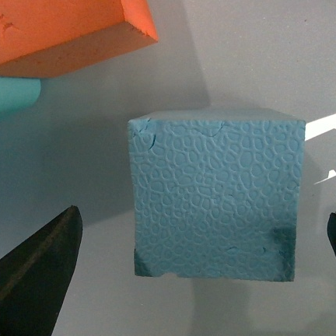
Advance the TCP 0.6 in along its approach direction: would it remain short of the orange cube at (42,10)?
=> Yep.
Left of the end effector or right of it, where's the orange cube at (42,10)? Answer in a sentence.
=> Measured against the claw, the orange cube at (42,10) lies left.
